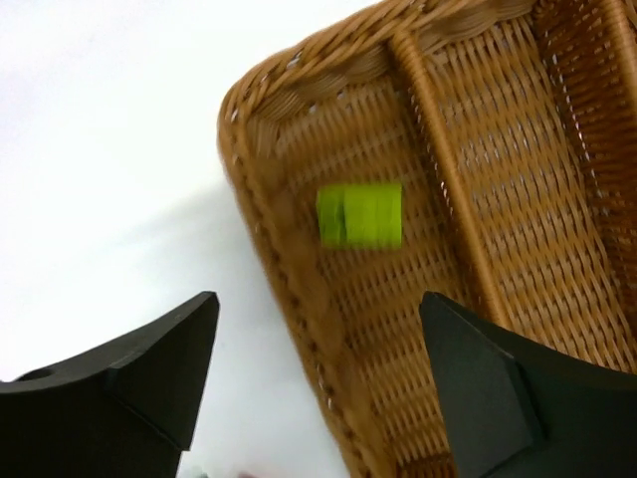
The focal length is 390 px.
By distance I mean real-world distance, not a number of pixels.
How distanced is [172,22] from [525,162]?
0.800 ft

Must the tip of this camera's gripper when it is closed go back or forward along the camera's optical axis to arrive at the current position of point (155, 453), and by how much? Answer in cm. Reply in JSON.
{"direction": "back", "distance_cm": 5.6}

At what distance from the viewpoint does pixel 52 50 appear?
0.271 metres

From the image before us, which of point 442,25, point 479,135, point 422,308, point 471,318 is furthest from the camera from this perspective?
point 479,135

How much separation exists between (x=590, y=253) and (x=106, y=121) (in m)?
0.331

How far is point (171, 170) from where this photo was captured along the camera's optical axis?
0.271 metres

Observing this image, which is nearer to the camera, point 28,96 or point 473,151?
point 473,151

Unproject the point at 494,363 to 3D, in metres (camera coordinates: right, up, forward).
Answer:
(0.038, -0.027, 0.087)

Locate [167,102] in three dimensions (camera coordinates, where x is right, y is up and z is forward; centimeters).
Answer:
(-10.8, 9.7, 26.5)

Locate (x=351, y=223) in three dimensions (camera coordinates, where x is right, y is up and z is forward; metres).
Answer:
(0.015, 0.012, 0.224)

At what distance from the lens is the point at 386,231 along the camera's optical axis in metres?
0.221

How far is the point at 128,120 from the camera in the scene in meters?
0.270

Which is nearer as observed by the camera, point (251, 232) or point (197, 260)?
point (251, 232)

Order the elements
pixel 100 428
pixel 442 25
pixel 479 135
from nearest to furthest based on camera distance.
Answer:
pixel 100 428 < pixel 442 25 < pixel 479 135

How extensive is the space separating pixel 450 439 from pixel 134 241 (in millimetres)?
249

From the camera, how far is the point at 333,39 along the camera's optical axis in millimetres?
188

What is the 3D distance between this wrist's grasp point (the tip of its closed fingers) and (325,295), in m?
0.107

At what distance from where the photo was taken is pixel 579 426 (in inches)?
2.30

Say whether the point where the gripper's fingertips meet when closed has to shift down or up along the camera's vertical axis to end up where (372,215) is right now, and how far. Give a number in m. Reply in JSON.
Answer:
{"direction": "up", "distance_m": 0.037}

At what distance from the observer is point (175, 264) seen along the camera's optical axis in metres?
0.281

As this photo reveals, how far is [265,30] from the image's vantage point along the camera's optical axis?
0.820 feet

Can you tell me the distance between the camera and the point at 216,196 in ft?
0.885

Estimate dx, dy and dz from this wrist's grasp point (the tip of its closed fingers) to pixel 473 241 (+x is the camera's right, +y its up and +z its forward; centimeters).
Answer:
(7.6, 2.3, 4.5)

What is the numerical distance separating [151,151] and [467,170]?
21.1 cm

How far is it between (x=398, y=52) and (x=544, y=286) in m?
0.167

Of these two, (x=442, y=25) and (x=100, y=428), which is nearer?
(x=100, y=428)

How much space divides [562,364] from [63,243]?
32.5 centimetres
